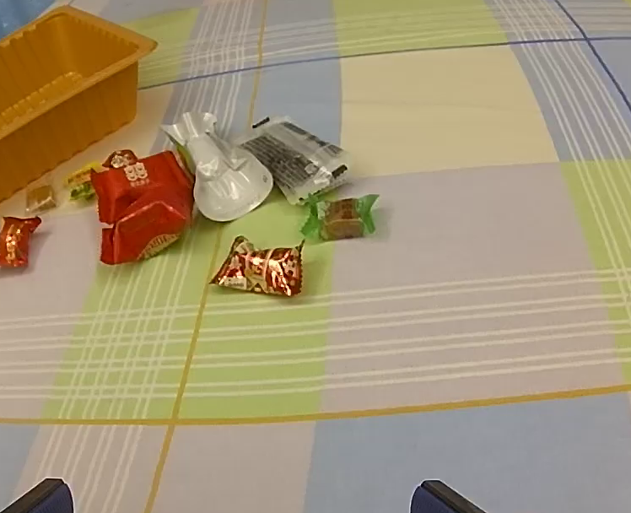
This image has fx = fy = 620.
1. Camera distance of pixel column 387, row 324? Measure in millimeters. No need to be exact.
317
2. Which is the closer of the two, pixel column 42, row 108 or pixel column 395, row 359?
pixel column 395, row 359
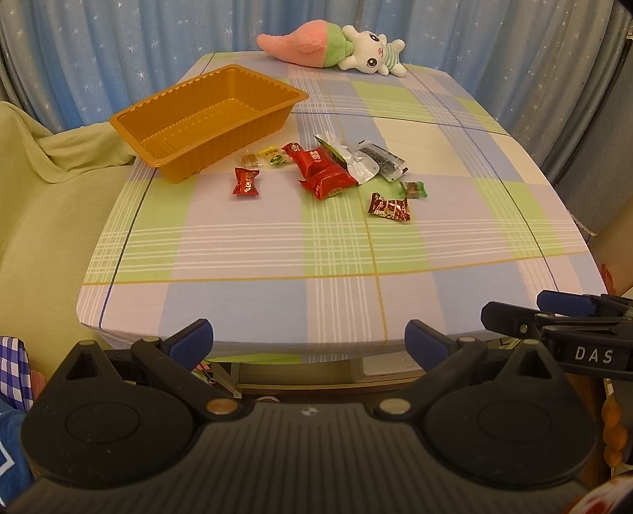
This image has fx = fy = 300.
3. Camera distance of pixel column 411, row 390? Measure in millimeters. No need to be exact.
65
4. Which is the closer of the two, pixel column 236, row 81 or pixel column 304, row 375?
pixel column 236, row 81
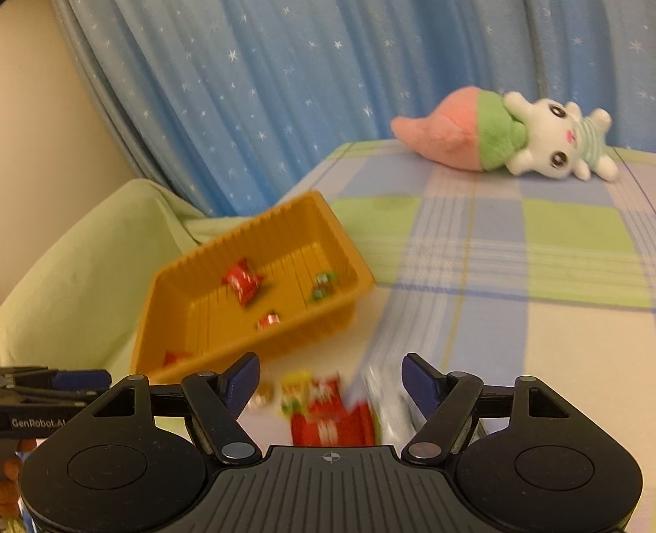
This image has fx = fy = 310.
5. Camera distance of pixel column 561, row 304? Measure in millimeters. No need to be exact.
243
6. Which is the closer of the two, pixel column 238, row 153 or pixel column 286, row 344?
pixel column 286, row 344
